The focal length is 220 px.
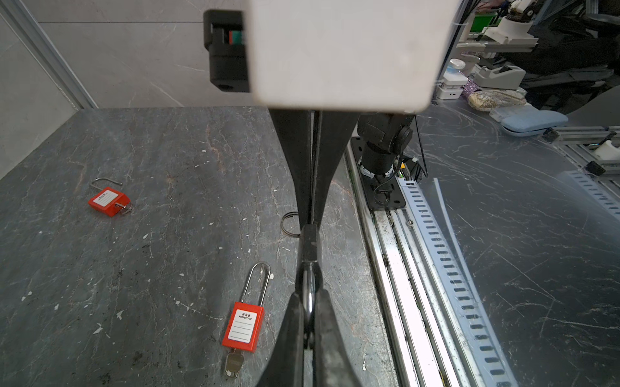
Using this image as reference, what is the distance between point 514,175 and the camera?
467 millimetres

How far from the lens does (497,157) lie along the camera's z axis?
50.0 centimetres

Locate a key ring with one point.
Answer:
(289,225)

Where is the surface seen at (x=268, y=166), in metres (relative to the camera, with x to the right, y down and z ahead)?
(-0.091, -0.056, 0.476)

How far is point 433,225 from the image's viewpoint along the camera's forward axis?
0.390 metres

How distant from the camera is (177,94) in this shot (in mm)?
646

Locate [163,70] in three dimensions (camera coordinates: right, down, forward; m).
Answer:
(-0.413, -0.323, 0.598)

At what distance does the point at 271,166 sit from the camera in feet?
1.564

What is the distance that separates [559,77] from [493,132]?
2.957 ft

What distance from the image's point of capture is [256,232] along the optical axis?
37.8cm

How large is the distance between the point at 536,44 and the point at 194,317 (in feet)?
5.015

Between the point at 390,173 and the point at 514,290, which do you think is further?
the point at 390,173

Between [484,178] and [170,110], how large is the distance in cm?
79.8

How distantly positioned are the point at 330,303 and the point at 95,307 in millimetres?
387

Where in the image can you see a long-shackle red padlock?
[243, 324]

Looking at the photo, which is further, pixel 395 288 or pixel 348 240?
pixel 348 240

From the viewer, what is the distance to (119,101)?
2.127ft

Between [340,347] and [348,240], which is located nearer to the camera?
[340,347]

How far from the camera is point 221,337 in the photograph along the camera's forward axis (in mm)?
288
